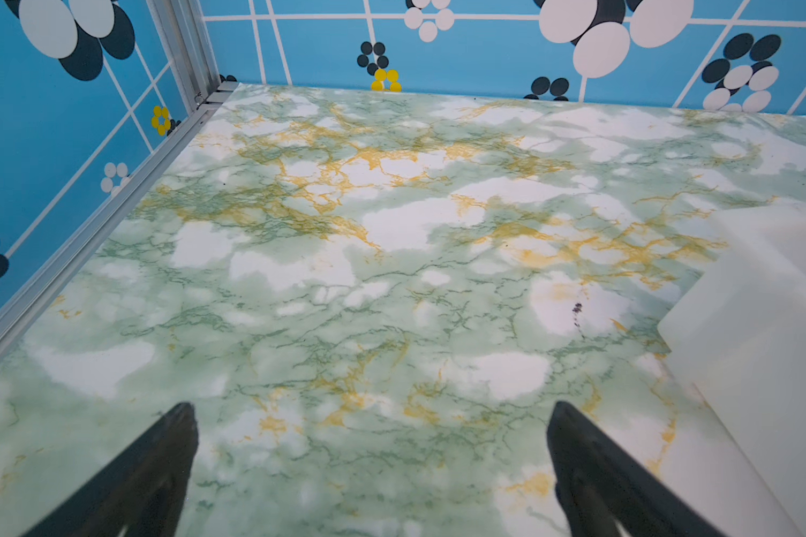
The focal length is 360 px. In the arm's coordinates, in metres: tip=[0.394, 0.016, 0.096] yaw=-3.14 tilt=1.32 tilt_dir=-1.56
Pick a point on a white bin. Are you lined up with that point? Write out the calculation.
White bin: pixel (762, 329)
Going straight down, the gripper lands at: (365, 511)
Error right in the image ≈ 0.161 m
Error up in the image ≈ 0.042 m
Image right, in the arm's axes = (cos(yaw), sin(yaw)) = (cos(-3.14), sin(-3.14)) = (-1.000, -0.002)
Image up, in the arm's axes = (-sin(yaw), cos(yaw)) = (0.002, -1.000)
Move = error right · image right + error up · image up = 0.161 · (-1.000, -0.002) + 0.042 · (0.002, -1.000) = (-0.161, -0.042) m
New position = tip + move = (0.394, 0.016) + (-0.161, -0.042) = (0.233, -0.026) m
Length of the move = √((-0.161)² + (-0.042)²) = 0.166 m
Lined up (within 0.02 m)? 0.166 ≥ 0.02, so no
